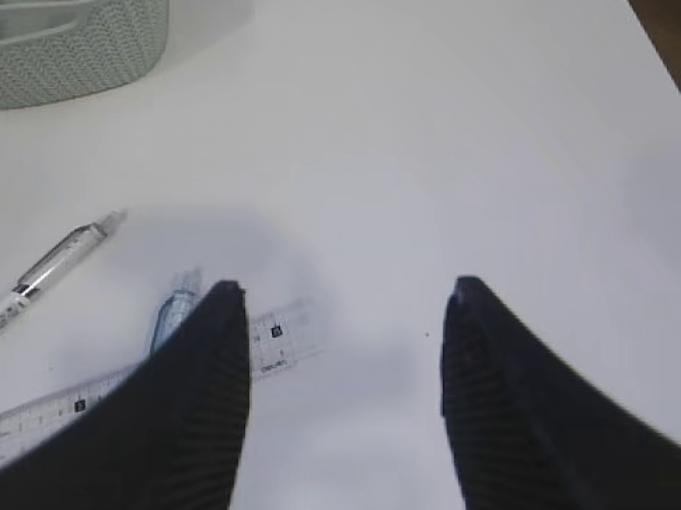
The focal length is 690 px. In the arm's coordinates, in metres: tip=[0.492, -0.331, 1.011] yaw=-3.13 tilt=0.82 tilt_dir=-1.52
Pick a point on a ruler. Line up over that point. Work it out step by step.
Ruler: at (283, 334)
Spot straight below the gripper: (351, 389)
Error right in the picture ≈ -0.034 m
Error up in the picture ≈ 0.027 m
Picture right, in the arm's axes = (cos(yaw), sin(yaw)) = (cos(-3.13), sin(-3.13)) = (-1.000, -0.012)
Picture up, in the arm's axes = (-sin(yaw), cos(yaw)) = (0.012, -1.000)
Move = error right * picture right + error up * picture up = -0.034 * (-1.000, -0.012) + 0.027 * (0.012, -1.000) = (0.034, -0.027) m
Target = tip + move = (0.492, -0.331) + (0.034, -0.027) = (0.526, -0.358) m
Distance to move = sqrt(0.034^2 + (-0.027)^2) = 0.043 m
Lined up to begin with (within 0.02 m)? 0.043 >= 0.02, so no
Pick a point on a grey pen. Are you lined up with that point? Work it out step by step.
Grey pen: at (81, 243)
Spot straight below the gripper: (351, 389)
Error right in the picture ≈ -0.142 m
Error up in the picture ≈ 0.077 m
Picture right, in the arm's axes = (cos(yaw), sin(yaw)) = (cos(-3.13), sin(-3.13)) = (-1.000, -0.012)
Picture up, in the arm's axes = (-sin(yaw), cos(yaw)) = (0.012, -1.000)
Move = error right * picture right + error up * picture up = -0.142 * (-1.000, -0.012) + 0.077 * (0.012, -1.000) = (0.143, -0.075) m
Target = tip + move = (0.492, -0.331) + (0.143, -0.075) = (0.635, -0.406) m
Distance to move = sqrt(0.143^2 + (-0.075)^2) = 0.161 m
Lined up (within 0.02 m)? 0.161 >= 0.02, so no
